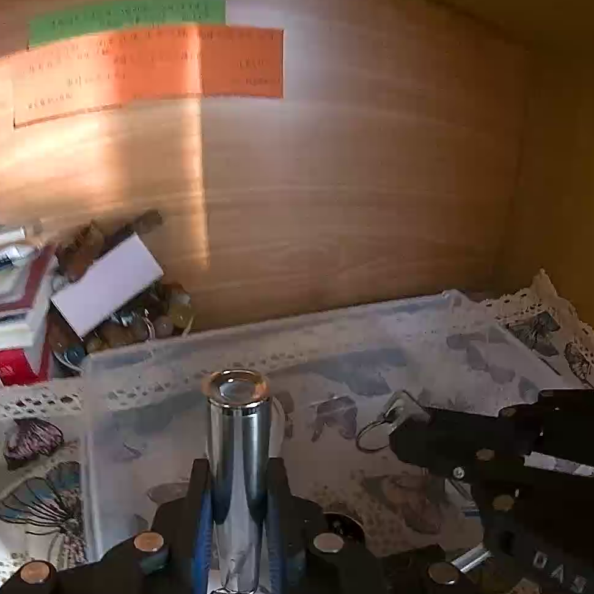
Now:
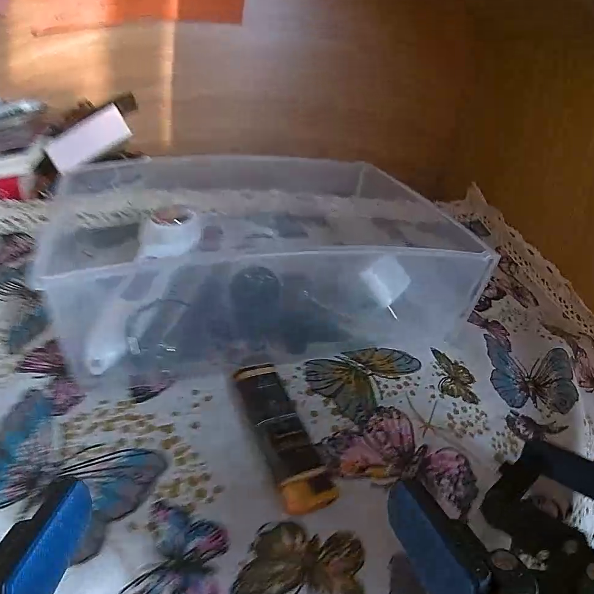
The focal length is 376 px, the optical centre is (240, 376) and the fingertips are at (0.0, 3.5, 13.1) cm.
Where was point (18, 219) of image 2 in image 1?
[33, 401]
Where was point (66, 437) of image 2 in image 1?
out of view
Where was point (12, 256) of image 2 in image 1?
[36, 453]
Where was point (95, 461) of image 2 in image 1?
out of view
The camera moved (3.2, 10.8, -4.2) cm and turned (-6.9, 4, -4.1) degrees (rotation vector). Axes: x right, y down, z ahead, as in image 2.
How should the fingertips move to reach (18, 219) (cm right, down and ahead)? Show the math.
Same point in image 1: (33, 401)
Lens distortion: too large to triangulate
Depth ≈ 24.3 cm
Right of the camera ≈ -17.8 cm
Down from the camera ≈ -12.6 cm
Offset = (right, down, depth) - fingertips = (-17.8, -12.6, 24.3) - (0.0, 3.5, 13.1) = (-17.8, -16.1, 11.2) cm
Between the fingers? no
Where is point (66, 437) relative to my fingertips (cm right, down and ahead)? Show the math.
Same point in image 1: out of view, so can't triangulate
Depth ≈ 15.9 cm
Right of the camera ≈ -8.1 cm
Down from the camera ≈ 2.8 cm
Offset = (right, down, depth) - fingertips = (-8.1, 2.8, 15.9) - (0.0, 3.5, 13.1) = (-8.1, -0.7, 2.8) cm
Between the fingers? no
